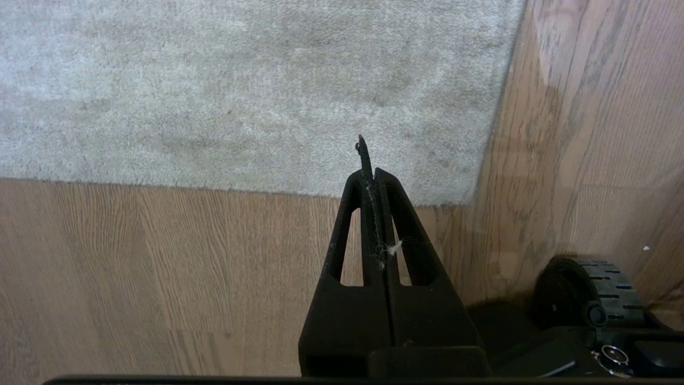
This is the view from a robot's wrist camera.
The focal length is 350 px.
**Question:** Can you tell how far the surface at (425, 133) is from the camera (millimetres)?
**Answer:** 442 millimetres.

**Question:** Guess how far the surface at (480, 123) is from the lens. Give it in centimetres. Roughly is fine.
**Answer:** 44 centimetres.

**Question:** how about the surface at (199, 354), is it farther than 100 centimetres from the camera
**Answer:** No.

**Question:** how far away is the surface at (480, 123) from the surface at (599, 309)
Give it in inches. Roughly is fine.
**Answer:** 11 inches.

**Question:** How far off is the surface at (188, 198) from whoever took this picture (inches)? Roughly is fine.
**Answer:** 20 inches.

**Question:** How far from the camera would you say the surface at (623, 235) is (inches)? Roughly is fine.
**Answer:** 20 inches.

